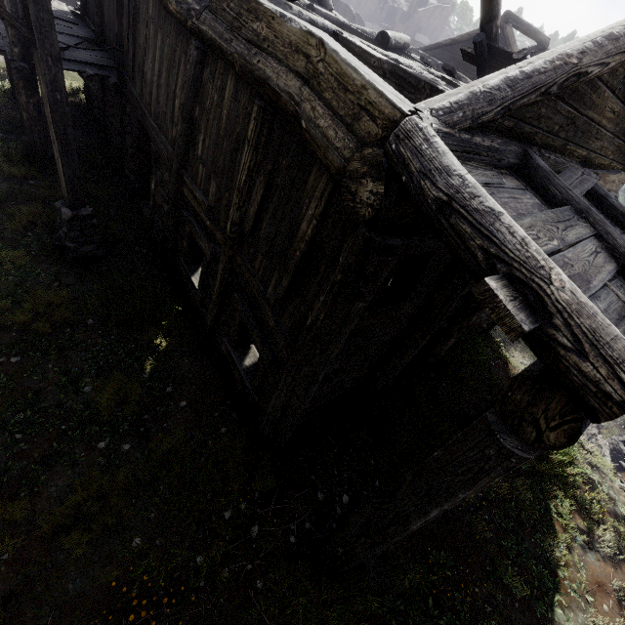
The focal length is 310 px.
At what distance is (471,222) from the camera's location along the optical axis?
2.20 metres

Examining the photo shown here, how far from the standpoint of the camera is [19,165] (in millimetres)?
8531

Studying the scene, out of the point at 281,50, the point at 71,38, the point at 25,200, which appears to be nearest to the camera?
the point at 281,50

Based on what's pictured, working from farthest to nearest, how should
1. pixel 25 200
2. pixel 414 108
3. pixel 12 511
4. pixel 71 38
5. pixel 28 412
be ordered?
pixel 71 38 > pixel 25 200 > pixel 28 412 > pixel 12 511 > pixel 414 108

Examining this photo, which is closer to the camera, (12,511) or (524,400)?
(524,400)

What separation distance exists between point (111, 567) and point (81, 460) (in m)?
1.53

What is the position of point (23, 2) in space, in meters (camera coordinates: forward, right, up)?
(4.41, -4.07, 4.37)

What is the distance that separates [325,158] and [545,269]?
221 centimetres

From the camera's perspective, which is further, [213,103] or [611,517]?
[611,517]

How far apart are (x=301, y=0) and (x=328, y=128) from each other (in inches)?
383

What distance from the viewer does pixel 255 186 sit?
433 cm

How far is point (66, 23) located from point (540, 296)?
49.6ft

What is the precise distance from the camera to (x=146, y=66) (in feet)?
23.0

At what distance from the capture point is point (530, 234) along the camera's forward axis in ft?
8.66

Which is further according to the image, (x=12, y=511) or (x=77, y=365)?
(x=77, y=365)

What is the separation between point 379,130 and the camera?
106 inches

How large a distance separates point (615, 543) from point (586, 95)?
8.75m

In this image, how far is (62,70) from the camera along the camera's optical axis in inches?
197

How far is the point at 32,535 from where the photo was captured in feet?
12.4

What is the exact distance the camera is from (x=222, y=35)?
434 centimetres

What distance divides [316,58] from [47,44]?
4.55 metres

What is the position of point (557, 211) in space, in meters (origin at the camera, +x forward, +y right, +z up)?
(3.19, 2.50, 1.03)

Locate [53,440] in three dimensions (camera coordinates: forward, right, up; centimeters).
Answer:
(470, -390, -193)
